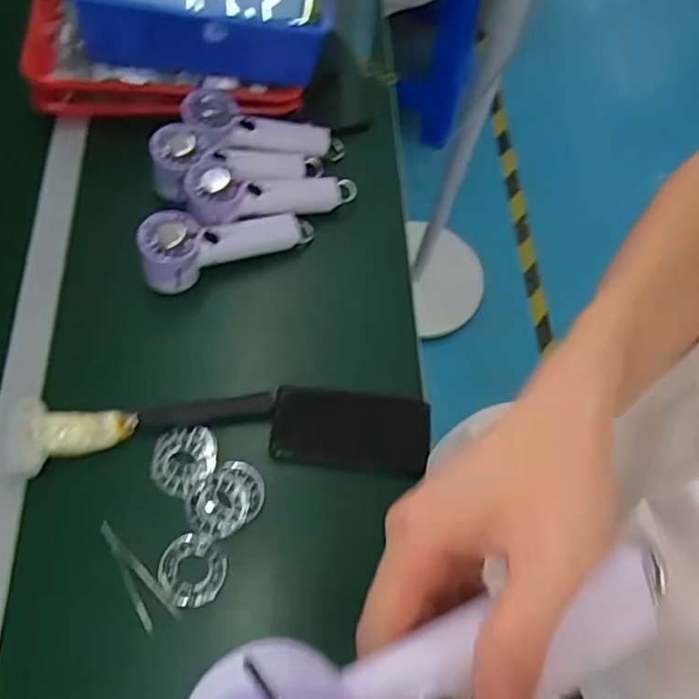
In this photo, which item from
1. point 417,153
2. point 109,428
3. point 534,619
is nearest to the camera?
point 534,619

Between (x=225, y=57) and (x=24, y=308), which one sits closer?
(x=225, y=57)

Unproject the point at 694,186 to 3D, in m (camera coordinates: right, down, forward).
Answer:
(0.181, -0.086, 0.333)

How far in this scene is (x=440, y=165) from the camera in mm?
1923

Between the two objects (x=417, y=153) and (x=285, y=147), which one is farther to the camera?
(x=417, y=153)

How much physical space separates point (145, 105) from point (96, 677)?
69.6cm

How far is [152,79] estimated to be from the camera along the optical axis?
0.73m

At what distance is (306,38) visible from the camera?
0.71m

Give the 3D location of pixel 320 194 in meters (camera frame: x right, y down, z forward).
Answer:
(-0.036, -0.185, 0.731)

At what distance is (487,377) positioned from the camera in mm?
1503

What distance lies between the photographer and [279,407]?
0.60 m

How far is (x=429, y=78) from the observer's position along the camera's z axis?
1.68 m

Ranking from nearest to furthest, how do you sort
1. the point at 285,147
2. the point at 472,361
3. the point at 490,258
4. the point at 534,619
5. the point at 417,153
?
the point at 534,619 < the point at 285,147 < the point at 472,361 < the point at 490,258 < the point at 417,153

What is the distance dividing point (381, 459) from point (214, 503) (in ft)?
0.55

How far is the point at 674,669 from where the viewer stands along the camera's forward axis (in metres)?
0.26

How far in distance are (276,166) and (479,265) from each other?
3.335 ft

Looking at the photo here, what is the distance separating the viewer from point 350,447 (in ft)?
1.98

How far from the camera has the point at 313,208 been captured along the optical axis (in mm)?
729

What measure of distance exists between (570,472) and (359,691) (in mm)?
104

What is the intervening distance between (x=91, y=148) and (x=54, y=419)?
364 mm

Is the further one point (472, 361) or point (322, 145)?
point (472, 361)

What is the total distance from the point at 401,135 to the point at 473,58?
0.28 m

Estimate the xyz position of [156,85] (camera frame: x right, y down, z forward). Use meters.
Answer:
(-0.231, -0.314, 0.720)
